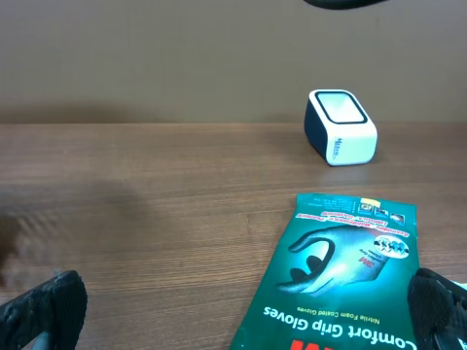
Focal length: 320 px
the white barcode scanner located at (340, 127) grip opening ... 11.4 cm
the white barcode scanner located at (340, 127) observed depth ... 47.9 cm
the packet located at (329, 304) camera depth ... 25.6 cm
